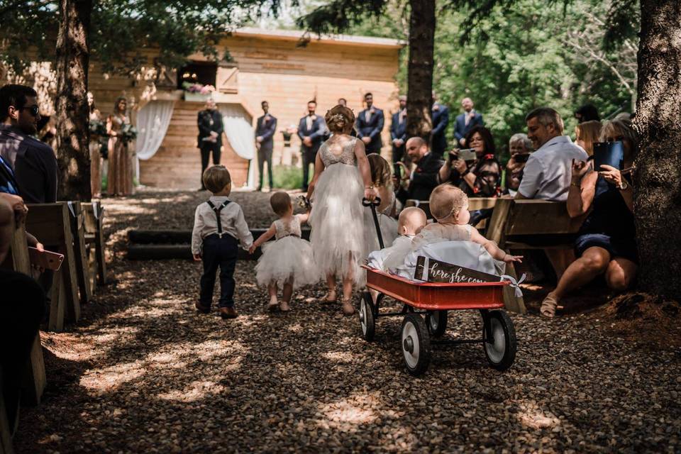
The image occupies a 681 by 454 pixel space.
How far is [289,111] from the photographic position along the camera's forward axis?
23047 millimetres

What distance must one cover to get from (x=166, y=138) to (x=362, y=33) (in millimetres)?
22584

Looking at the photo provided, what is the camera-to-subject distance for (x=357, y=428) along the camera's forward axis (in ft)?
11.4

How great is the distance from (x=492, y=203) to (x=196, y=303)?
10.3 ft

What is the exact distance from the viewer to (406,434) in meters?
3.39

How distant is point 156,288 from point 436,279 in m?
4.42

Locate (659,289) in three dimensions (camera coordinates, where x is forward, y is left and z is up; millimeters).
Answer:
(5160, -2554, -503)

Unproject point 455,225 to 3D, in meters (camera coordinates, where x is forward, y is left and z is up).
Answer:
(4.56, -0.81, 0.01)

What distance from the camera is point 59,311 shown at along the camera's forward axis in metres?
5.44

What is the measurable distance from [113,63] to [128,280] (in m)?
14.0

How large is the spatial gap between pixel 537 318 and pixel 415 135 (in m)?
4.70

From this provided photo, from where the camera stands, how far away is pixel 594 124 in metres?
6.93

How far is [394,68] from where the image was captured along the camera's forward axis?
23844 mm

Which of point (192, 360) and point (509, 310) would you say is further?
point (509, 310)

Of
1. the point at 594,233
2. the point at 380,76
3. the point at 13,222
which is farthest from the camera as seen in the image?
the point at 380,76

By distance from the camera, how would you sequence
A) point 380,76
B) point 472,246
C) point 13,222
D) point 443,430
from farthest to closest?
point 380,76
point 472,246
point 443,430
point 13,222

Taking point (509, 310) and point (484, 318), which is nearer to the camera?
point (484, 318)

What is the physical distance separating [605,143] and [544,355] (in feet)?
6.96

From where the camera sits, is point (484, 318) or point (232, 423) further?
point (484, 318)

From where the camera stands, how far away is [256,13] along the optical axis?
11609 millimetres

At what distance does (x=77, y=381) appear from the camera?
421cm

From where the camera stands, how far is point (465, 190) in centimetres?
761

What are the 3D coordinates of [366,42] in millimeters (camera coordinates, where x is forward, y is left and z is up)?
(22922, -921, 6550)
